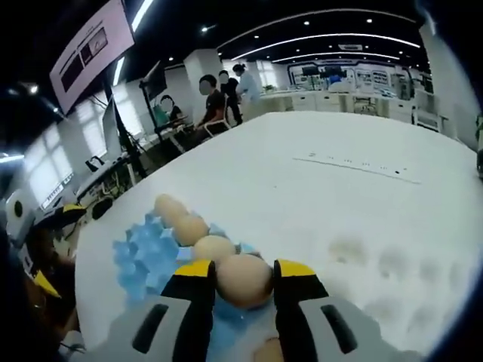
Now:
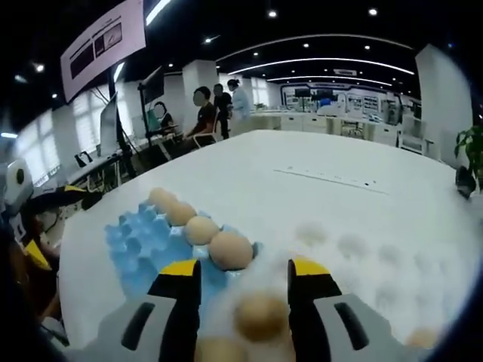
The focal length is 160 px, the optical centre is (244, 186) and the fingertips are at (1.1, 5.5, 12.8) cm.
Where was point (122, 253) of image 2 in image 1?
[131, 276]
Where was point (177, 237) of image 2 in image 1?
[186, 259]
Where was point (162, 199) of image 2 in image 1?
[168, 209]
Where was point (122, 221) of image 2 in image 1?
[129, 236]
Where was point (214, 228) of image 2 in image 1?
[229, 246]
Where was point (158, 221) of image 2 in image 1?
[165, 238]
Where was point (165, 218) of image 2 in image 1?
[172, 234]
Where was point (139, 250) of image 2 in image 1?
[147, 275]
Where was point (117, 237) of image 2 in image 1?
[126, 254]
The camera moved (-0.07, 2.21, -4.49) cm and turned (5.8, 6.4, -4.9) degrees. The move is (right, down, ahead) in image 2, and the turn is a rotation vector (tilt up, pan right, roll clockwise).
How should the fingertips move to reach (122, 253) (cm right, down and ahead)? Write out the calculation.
In image 1: (131, 276)
Lens distortion: too large to triangulate
Depth ≈ 15.9 cm
Right of the camera ≈ -16.9 cm
Down from the camera ≈ 9.3 cm
From the fingertips = (right, down, depth) - fingertips = (-16.9, 9.3, 15.9) - (1.1, 5.5, 12.8) = (-18.0, 3.8, 3.1) cm
Is that point where the fingertips would close? no
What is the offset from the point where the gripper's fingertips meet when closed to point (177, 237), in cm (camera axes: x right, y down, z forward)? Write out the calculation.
In image 1: (186, 259)
Lens distortion: too large to triangulate
Depth ≈ 16.8 cm
Right of the camera ≈ -7.7 cm
Down from the camera ≈ 5.9 cm
From the fingertips = (right, down, depth) - fingertips = (-7.7, 5.9, 16.8) - (1.1, 5.5, 12.8) = (-8.8, 0.4, 4.0) cm
Is that point where the fingertips would close? no
